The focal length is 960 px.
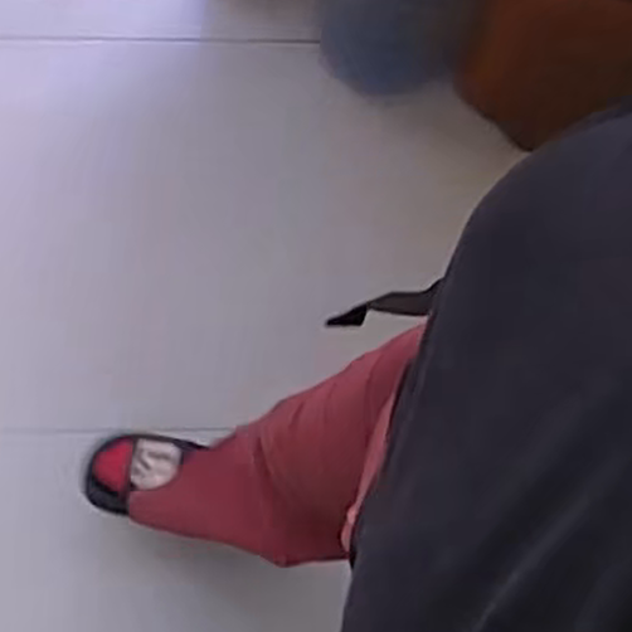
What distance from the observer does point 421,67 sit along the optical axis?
1.313 m

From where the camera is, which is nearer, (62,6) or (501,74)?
(501,74)

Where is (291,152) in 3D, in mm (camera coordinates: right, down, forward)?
(-38, -256, 1493)

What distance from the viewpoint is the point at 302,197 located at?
1.526 meters

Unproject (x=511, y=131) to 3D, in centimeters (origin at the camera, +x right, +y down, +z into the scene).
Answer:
(28.0, -26.5, 138.0)

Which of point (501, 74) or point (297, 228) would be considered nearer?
point (501, 74)

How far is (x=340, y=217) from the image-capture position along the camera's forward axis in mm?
1525

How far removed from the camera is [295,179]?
1516mm

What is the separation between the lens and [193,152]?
4.994 feet

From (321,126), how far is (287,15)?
0.191 m

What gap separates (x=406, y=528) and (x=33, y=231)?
1.365 m

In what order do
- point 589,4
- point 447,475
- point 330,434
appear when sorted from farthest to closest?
1. point 589,4
2. point 330,434
3. point 447,475

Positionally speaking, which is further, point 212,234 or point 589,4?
point 212,234

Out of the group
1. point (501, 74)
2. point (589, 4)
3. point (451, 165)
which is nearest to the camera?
point (589, 4)

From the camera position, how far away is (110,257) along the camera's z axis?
5.313 feet

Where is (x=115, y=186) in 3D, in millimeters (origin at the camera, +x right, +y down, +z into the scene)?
(-335, -215, 1574)

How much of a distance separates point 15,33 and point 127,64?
0.578 feet

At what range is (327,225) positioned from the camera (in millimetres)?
1532

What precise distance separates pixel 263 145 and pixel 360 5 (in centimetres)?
34.0

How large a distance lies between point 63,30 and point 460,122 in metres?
0.618

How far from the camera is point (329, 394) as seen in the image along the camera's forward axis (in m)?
0.817

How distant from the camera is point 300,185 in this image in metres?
1.517

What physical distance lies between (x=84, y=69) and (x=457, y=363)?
4.100ft
